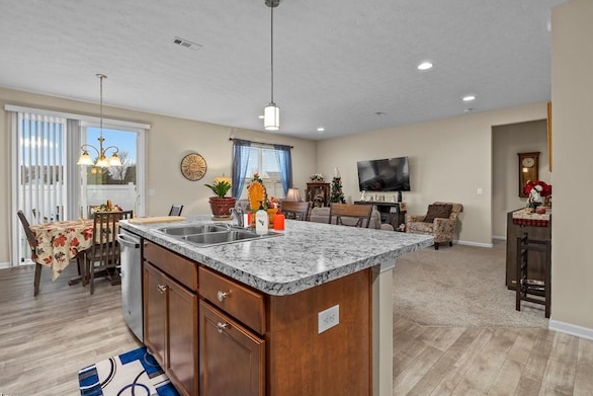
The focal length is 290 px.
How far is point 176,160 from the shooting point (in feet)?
19.0

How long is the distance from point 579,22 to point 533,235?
2004 millimetres

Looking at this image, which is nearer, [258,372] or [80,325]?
[258,372]

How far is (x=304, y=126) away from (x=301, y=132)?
0.72m

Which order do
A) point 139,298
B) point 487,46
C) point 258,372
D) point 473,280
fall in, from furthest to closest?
point 473,280, point 487,46, point 139,298, point 258,372

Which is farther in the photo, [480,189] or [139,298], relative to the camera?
[480,189]

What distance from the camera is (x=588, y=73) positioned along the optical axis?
2290 mm

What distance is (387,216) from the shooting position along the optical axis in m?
6.78

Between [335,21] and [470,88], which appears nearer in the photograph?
[335,21]

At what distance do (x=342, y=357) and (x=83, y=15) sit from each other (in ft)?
10.2

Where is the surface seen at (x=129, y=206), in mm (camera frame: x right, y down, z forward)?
(-3077, 146, 5260)

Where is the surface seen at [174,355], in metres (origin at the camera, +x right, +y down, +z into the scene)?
(-0.68, 0.88, 1.61)

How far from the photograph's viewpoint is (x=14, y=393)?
1663 millimetres

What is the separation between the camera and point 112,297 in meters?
3.11

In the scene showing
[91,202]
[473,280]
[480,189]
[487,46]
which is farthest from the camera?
[480,189]

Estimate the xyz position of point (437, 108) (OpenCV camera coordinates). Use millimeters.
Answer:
(2560, -1626, 5415)

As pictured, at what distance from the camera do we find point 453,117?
20.1ft

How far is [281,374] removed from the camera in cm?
102

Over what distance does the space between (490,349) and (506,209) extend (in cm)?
544

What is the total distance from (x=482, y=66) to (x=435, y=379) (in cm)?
342

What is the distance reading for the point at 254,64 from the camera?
3.33 m

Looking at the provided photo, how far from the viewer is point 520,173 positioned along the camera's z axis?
20.6ft

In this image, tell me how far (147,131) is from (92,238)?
2.78m
